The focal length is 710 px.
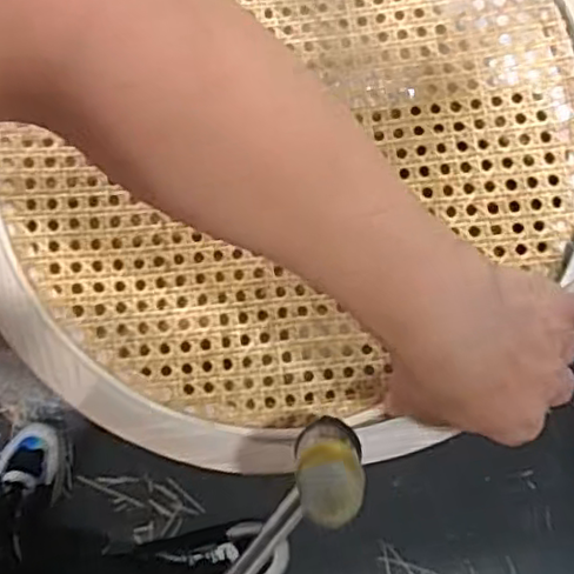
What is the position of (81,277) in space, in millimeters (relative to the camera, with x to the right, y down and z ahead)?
(-134, -10, 471)

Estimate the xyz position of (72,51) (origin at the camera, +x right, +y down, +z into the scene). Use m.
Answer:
(-0.064, -0.070, 0.199)

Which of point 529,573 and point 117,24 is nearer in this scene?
point 117,24

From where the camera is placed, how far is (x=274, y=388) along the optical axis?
1.625 feet

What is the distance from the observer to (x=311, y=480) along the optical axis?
38.7cm

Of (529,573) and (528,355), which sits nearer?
(528,355)

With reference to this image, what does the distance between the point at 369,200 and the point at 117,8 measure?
0.421 feet

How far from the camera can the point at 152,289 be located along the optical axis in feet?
1.586

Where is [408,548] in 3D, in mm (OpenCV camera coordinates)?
(188, 387, 1214)

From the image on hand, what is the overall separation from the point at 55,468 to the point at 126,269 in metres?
0.812

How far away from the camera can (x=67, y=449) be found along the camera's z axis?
4.097ft

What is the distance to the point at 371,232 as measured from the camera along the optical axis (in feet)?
0.961

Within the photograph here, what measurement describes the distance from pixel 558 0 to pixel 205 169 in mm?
328

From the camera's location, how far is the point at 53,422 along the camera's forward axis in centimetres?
125.5

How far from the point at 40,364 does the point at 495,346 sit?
0.924 feet

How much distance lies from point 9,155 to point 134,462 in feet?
2.876

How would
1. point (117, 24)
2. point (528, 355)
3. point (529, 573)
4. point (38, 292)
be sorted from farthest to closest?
point (529, 573), point (38, 292), point (528, 355), point (117, 24)

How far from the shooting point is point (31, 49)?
194 millimetres

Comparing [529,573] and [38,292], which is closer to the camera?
[38,292]

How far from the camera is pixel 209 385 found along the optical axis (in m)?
0.492

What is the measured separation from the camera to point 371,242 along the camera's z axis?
29.6 cm

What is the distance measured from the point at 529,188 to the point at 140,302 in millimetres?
268

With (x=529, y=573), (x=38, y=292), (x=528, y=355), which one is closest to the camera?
(x=528, y=355)
